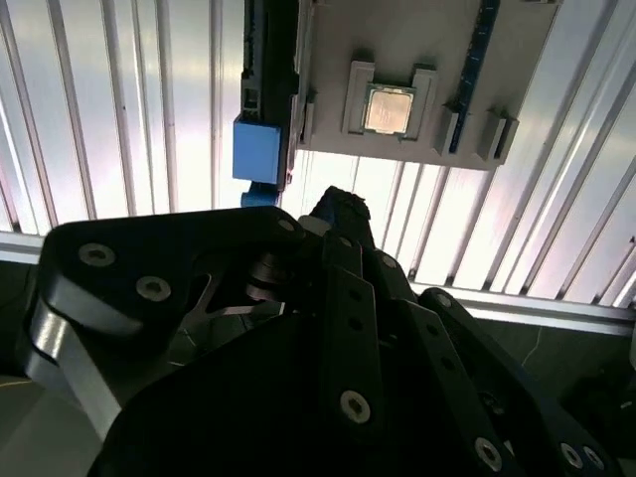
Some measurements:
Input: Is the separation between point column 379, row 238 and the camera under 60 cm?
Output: yes
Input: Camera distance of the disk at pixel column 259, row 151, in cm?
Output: 17.4 cm
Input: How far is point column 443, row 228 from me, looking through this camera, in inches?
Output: 14.7 in
